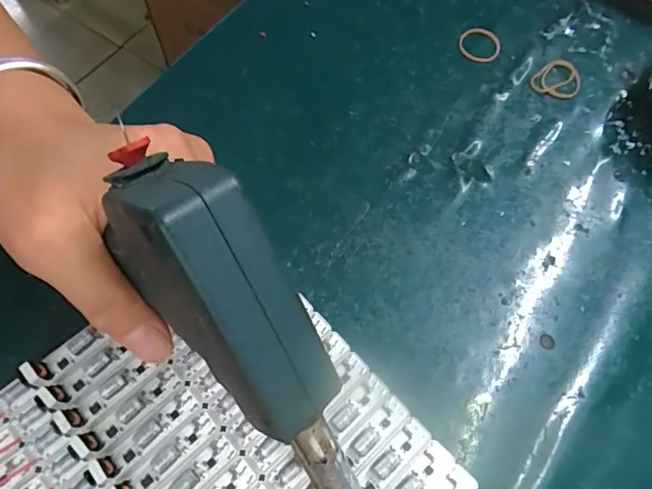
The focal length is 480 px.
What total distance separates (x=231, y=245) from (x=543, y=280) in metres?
0.217

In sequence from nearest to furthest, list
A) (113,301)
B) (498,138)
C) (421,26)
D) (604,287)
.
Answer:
(113,301) < (604,287) < (498,138) < (421,26)

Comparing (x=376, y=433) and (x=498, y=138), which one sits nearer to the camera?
(x=376, y=433)

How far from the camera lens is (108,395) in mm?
241

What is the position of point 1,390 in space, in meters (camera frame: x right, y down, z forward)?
(-0.162, 0.073, 0.243)

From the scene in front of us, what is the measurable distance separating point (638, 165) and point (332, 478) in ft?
0.939

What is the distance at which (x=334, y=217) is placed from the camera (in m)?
0.294

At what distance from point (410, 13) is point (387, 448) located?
12.18 inches

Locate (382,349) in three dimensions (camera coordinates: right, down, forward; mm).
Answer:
(31, 57, 262)

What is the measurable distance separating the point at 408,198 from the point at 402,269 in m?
0.048

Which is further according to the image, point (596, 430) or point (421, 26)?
point (421, 26)

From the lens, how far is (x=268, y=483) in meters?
0.232

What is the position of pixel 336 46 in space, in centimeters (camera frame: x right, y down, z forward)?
(0.8, -14.4, 35.0)

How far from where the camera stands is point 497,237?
0.292 meters

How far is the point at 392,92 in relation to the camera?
33.5cm

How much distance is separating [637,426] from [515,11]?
30.3 centimetres

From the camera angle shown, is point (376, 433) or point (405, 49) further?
point (405, 49)

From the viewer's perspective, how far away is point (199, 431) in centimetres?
24.1

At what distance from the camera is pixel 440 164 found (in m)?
0.312

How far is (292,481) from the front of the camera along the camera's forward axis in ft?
0.760

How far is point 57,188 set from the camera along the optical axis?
169 millimetres

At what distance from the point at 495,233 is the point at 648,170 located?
0.116 meters

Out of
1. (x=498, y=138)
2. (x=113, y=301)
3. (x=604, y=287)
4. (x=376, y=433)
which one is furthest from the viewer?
(x=498, y=138)
